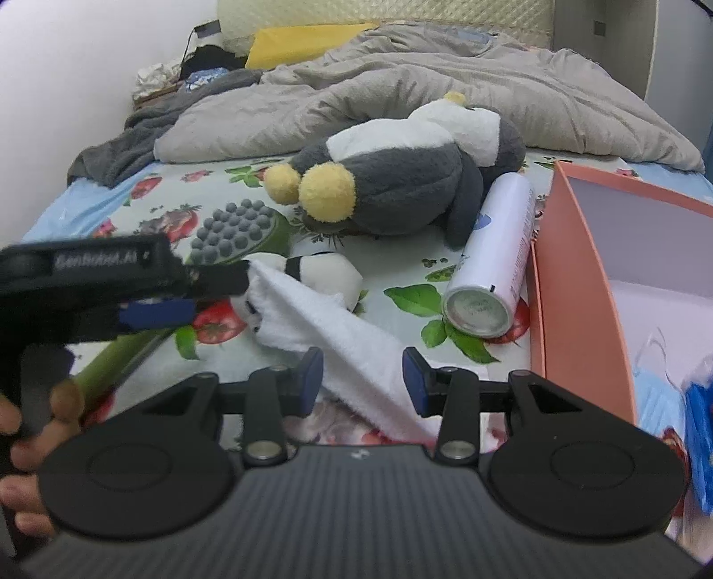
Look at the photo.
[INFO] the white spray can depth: 9.9 inches.
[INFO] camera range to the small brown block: Not in this picture.
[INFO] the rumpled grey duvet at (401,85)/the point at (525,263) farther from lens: The rumpled grey duvet at (401,85).
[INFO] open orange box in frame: 1.
